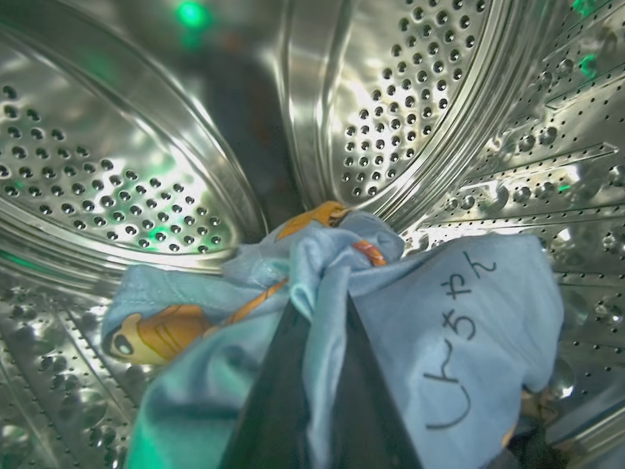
> Looking at this photo, what's the depth of point column 345, row 127?
25.5 cm or so.
> Point column 491, row 29 farther than point column 60, row 25 by?
Around 5.0 cm, I think.
> Tell me which of point column 553, row 44 and point column 229, row 19 sits nearer to the lens.
The closer one is point column 229, row 19.
> Can you tell how far point column 552, row 43 is from the camera?
20.9 cm, roughly.
